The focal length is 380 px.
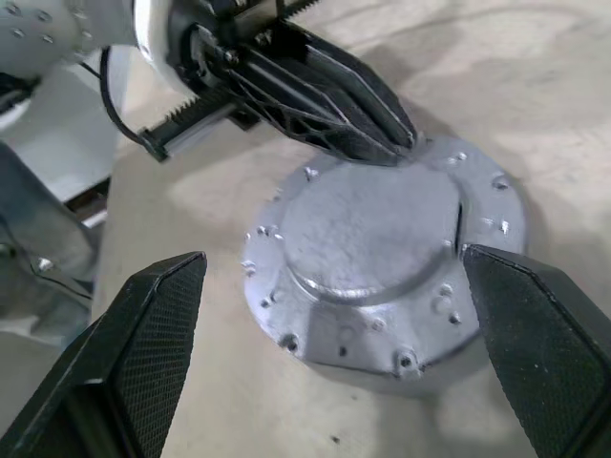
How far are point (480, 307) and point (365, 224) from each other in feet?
0.154

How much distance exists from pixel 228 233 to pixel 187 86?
0.075m

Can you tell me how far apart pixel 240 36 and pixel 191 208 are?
11.1 centimetres

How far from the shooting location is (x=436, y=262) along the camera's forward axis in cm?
11.2

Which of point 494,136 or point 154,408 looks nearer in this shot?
point 154,408

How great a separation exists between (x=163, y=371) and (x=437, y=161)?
11.3cm

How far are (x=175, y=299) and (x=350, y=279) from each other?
0.188ft

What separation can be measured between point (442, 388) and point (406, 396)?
0.012 meters

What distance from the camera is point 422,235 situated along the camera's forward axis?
117mm

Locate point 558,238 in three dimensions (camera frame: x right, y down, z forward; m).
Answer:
(0.090, 0.003, 0.130)

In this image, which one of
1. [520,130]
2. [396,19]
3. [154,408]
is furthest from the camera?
[396,19]

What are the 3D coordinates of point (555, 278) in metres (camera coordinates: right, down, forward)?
(0.050, 0.010, 0.073)

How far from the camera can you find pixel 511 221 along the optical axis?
11.7 centimetres

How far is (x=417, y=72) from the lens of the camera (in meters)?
0.210

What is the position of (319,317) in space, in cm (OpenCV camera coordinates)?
(0.6, 2.9, 12.1)

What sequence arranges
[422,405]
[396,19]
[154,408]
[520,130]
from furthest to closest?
[396,19] > [520,130] > [422,405] > [154,408]

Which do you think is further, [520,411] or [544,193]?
[544,193]

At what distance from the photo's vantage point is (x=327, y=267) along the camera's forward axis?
4.86 inches

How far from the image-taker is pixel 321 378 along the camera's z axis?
137 millimetres

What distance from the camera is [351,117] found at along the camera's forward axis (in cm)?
12.6

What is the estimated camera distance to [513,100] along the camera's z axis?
0.171m

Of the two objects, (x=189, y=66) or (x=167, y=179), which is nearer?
(x=189, y=66)

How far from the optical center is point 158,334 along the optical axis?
7.0 cm
